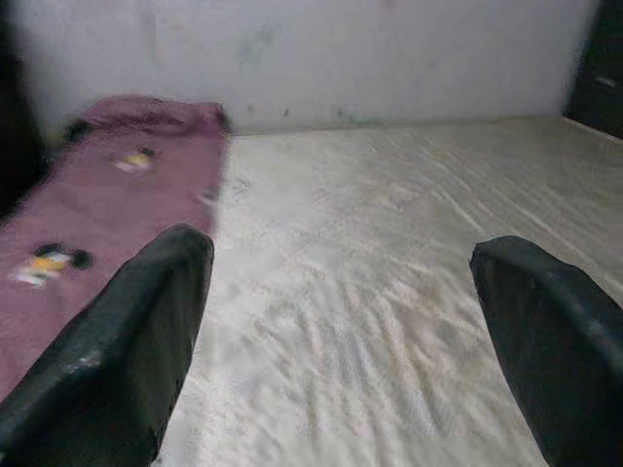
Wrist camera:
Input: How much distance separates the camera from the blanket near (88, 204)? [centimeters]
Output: Depth: 90.2 centimeters.
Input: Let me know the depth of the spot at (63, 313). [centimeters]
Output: I'd estimate 61.9 centimeters.
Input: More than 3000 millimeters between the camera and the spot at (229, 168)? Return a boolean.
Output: False
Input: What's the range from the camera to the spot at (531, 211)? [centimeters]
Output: Approximately 90.7 centimeters.
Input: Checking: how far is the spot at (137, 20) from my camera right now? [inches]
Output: Roughly 45.3 inches.
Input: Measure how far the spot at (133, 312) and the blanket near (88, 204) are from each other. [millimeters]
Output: Estimated: 973 millimeters.
